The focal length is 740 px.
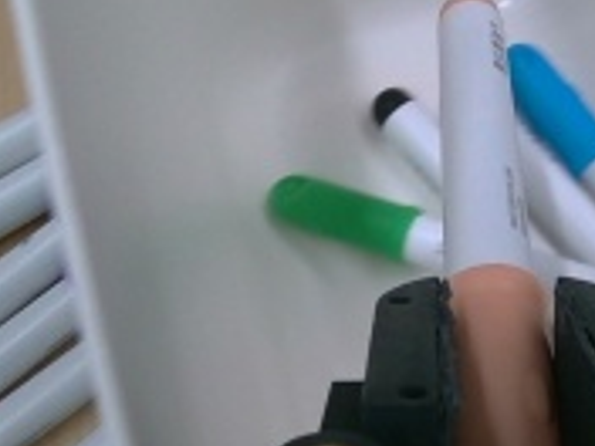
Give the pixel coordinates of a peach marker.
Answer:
(488, 221)

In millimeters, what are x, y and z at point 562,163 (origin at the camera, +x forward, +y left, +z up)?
(218, -82, 19)

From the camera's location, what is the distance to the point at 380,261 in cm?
22.5

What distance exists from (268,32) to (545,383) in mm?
171

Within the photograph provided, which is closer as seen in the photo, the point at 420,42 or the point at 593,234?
the point at 593,234

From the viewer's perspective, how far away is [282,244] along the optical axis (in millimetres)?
227

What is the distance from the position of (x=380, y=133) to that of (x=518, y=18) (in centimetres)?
6.3

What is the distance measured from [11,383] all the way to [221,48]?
111 millimetres

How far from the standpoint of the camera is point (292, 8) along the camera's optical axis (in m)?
0.23

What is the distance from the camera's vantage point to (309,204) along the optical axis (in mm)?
224

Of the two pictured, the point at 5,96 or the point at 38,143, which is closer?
the point at 38,143

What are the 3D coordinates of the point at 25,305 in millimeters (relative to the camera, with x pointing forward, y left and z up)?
(227, 76, -24)

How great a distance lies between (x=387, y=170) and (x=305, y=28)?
52 millimetres

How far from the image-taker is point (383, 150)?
0.24 meters

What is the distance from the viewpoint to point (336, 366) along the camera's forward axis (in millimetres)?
215

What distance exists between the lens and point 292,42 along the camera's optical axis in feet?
0.80

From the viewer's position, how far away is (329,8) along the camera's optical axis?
24.1 cm

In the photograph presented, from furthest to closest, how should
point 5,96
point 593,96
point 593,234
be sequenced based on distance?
point 5,96 → point 593,96 → point 593,234
